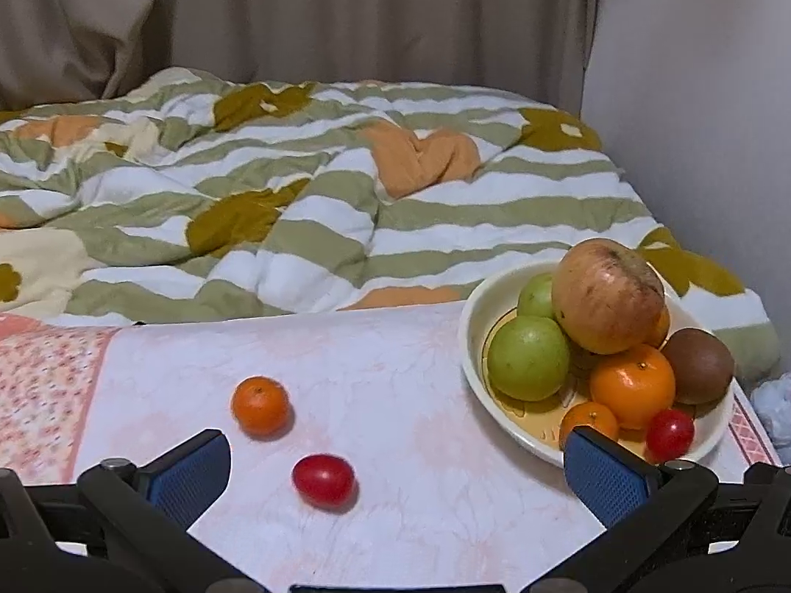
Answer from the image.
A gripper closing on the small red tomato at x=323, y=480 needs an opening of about 0.03 meters.
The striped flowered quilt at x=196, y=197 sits 0.83 meters from the camera.
